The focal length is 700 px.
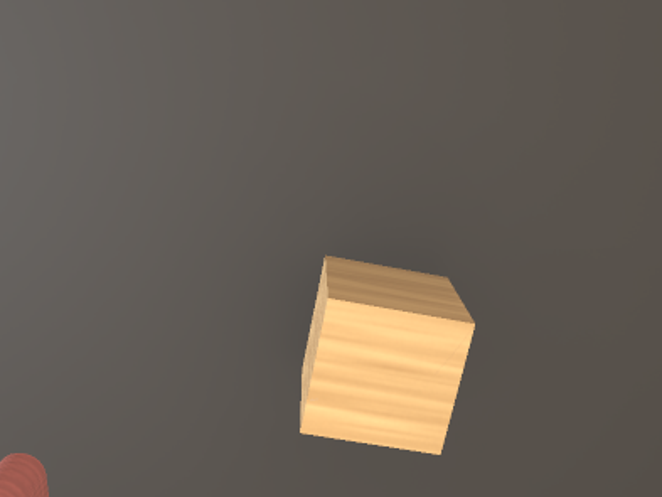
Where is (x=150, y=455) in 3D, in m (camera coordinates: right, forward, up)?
(-0.040, 0.157, -0.046)

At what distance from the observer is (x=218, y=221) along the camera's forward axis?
14.3cm

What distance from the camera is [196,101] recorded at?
0.447 ft

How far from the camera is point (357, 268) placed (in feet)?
0.46

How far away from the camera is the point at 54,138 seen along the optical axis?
137mm

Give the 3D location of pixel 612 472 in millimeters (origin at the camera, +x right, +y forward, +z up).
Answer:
(65, 161, -52)

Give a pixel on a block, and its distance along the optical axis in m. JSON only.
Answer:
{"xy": [383, 356], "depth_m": 0.123}

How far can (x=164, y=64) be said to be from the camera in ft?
0.44

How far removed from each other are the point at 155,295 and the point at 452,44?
7.8cm

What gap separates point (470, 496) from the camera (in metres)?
0.16

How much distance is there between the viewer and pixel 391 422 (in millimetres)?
127

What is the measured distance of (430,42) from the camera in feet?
0.44
